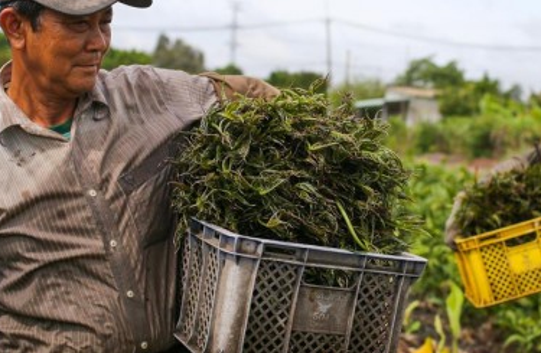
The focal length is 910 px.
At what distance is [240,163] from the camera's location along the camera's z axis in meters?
2.50

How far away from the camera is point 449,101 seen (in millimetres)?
40677

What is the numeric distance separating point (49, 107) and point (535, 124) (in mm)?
21188

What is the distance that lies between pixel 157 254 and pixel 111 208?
8.0 inches

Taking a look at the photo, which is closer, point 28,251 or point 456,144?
point 28,251

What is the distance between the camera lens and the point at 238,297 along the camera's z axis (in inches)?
91.9

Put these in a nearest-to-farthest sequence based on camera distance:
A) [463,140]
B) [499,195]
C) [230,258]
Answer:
1. [230,258]
2. [499,195]
3. [463,140]

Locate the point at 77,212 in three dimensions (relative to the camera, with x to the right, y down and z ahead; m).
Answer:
(-0.54, 0.10, 2.59)

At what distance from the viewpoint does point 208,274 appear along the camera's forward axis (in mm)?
2445

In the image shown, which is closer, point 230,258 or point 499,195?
point 230,258

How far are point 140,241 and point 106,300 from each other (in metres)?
0.19

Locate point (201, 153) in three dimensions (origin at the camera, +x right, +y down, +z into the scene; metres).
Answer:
(-0.19, -0.06, 2.59)

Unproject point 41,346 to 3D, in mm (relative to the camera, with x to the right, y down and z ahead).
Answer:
(-660, 490, 2648)

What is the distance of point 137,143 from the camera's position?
8.86 feet

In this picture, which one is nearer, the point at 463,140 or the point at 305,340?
the point at 305,340

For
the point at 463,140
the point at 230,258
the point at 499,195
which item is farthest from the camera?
the point at 463,140

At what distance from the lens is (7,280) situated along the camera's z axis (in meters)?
2.65

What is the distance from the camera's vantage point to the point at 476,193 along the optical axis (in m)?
4.38

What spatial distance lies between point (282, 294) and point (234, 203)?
0.91 feet

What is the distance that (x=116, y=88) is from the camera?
2.78 metres

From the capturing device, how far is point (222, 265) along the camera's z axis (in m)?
2.37

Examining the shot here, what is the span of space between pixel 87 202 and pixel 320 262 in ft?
2.28

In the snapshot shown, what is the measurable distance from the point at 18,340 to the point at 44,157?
551mm
